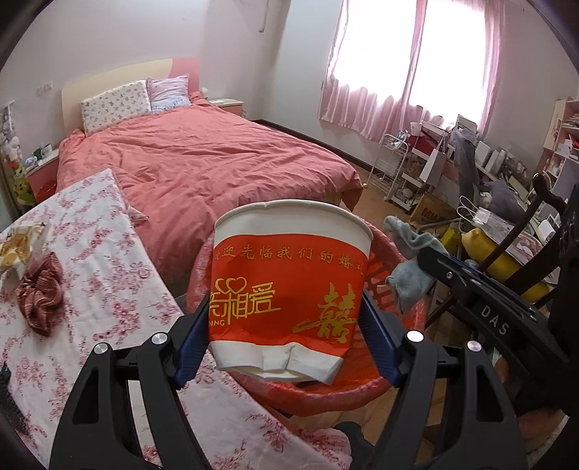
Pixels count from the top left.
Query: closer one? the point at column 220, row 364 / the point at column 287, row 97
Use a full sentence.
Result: Depth-wise, of the point at column 220, row 364 and the point at column 287, row 97, the nearer is the point at column 220, row 364.
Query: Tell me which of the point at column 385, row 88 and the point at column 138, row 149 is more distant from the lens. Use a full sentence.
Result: Of the point at column 385, row 88 and the point at column 138, row 149, the more distant from the viewpoint is the point at column 385, row 88.
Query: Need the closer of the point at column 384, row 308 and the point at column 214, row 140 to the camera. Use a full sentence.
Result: The point at column 384, row 308 and the point at column 214, row 140 differ in depth, and the closer of them is the point at column 384, row 308.
